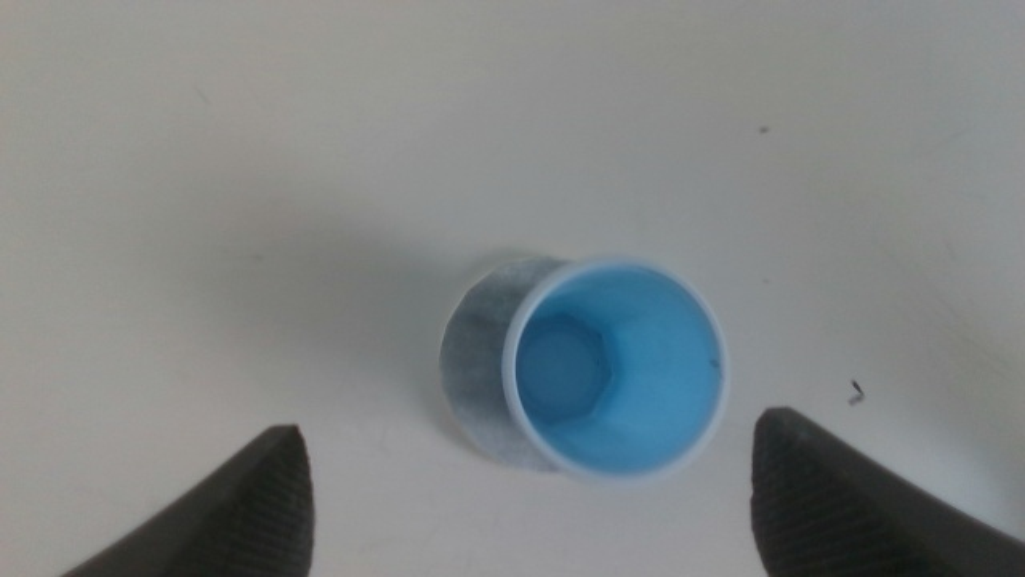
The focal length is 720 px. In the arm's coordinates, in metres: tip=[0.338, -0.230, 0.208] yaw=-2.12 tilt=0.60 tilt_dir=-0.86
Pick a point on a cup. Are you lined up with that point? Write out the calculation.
Cup: pixel (617, 369)
Spot straight below the gripper: (443, 448)
Offset right in the image ≈ 0.067 m
Offset up in the image ≈ 0.028 m
Image right, in the arm's axes = (cos(yaw), sin(yaw)) = (cos(-2.12), sin(-2.12)) = (-0.522, -0.853)
Image up, in the arm's axes = (-sin(yaw), cos(yaw)) = (0.853, -0.522)
Move = offset right × image right + offset up × image up = 0.067 × (-0.522, -0.853) + 0.028 × (0.853, -0.522) = (-0.011, -0.072) m
New position = tip + move = (0.338, -0.230) + (-0.011, -0.072) = (0.327, -0.302) m
Length of the move = √((-0.011)² + (-0.072)²) = 0.073 m
Lined up (within 0.02 m)? 0.073 ≥ 0.02, so no
